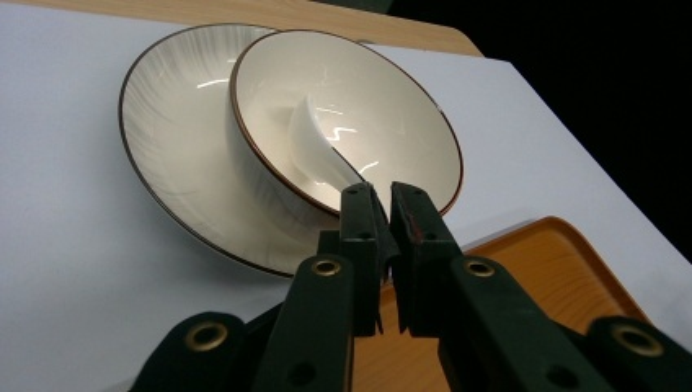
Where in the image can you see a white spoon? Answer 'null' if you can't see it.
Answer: (315, 147)
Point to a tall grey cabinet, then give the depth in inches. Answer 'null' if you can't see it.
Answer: null
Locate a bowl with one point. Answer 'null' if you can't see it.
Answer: (348, 115)
